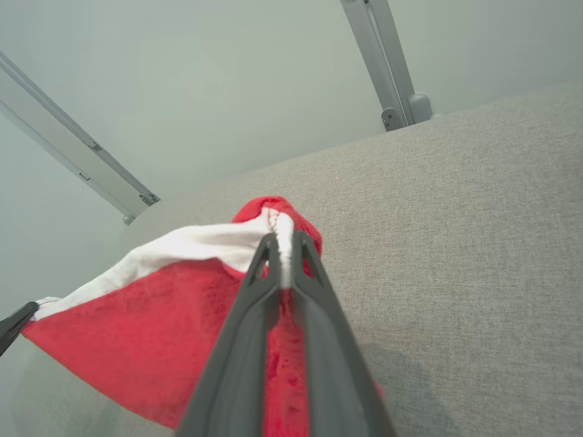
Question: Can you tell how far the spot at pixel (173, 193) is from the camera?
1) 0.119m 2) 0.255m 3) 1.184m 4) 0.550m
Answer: 3)

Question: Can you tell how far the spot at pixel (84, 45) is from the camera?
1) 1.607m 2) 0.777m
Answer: 2)

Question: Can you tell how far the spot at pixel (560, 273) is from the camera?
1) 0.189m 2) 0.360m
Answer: 1)

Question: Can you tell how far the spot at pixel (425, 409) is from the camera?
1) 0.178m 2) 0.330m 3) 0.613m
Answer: 1)

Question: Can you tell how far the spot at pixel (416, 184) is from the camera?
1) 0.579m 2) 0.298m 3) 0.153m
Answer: 2)

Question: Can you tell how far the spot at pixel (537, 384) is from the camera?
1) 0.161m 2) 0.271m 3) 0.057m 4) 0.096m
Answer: 1)

